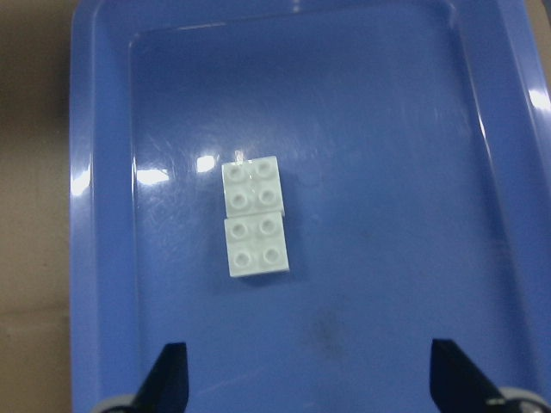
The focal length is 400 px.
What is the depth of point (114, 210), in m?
0.230
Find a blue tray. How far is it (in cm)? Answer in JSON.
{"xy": [400, 114], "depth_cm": 24.8}
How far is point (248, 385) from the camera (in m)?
0.218
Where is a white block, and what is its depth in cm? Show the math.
Location: (255, 237)
Opposite edges: (252, 215), (259, 273)
Apparent size = sqrt((259 - 252)^2 + (273 - 215)^2) = 58 px
Real size: about 3.1 cm
Distance = focal length * real size / apparent size = 400 * 3.1 / 58 = 21.4 cm
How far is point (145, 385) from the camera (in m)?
0.115
